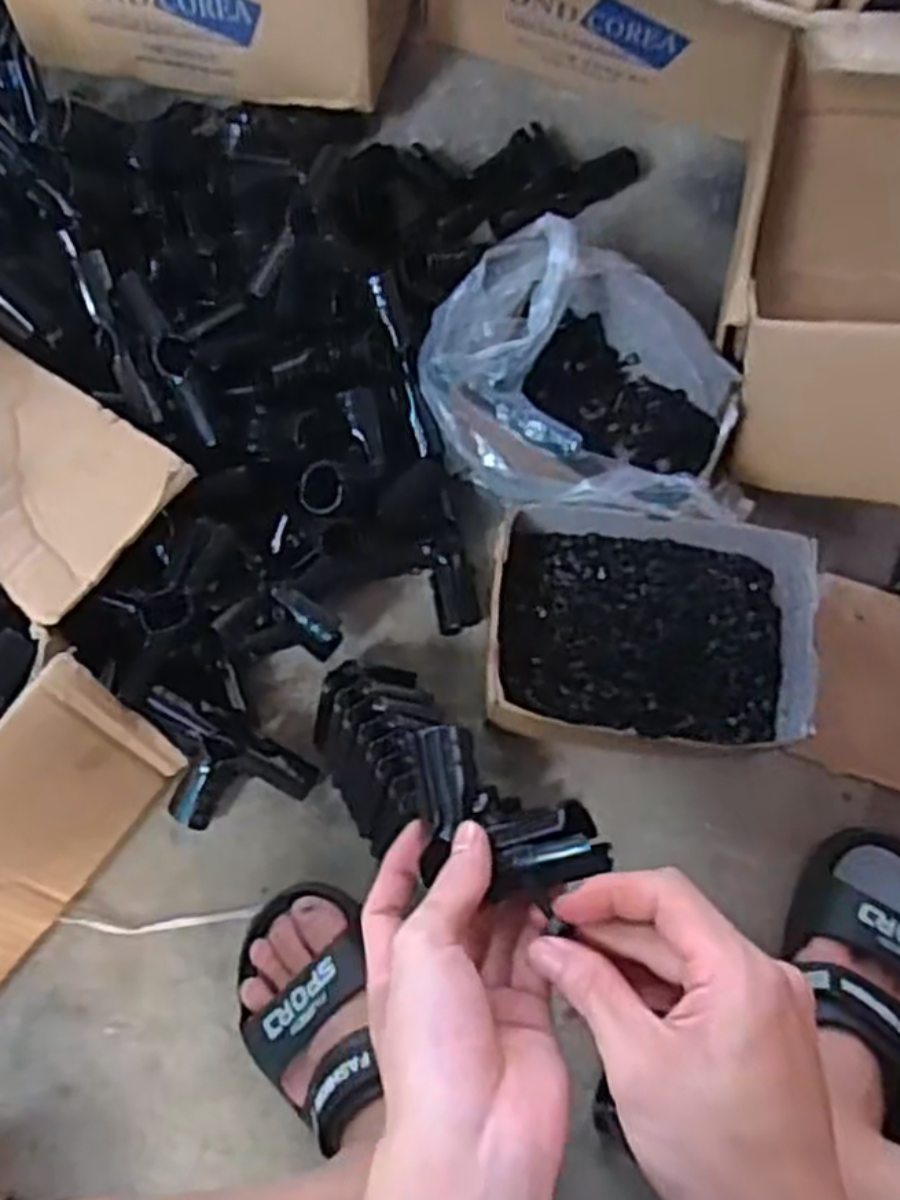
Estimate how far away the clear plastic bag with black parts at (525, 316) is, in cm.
70.8
